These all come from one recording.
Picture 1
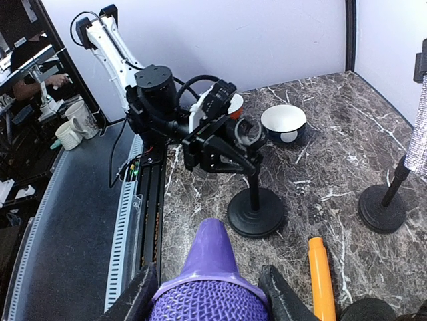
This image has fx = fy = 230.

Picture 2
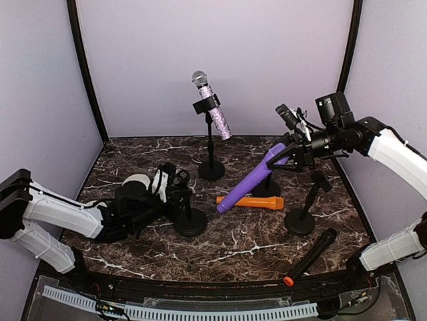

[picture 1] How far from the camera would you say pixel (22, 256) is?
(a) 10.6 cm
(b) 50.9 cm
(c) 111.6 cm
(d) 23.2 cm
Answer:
b
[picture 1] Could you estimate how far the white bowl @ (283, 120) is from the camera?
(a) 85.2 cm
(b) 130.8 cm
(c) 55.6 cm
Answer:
c
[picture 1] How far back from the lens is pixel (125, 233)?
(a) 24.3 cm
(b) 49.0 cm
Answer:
b
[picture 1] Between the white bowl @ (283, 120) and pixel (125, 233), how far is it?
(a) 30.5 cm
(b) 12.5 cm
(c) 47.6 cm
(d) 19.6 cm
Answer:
c
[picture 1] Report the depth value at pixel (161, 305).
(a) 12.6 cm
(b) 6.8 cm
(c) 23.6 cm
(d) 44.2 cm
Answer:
b
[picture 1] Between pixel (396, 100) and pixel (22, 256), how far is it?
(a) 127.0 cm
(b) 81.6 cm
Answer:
a
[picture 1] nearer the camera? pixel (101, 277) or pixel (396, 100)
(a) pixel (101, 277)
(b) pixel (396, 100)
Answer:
a
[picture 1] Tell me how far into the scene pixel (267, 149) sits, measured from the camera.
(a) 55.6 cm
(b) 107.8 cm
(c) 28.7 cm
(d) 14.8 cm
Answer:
a
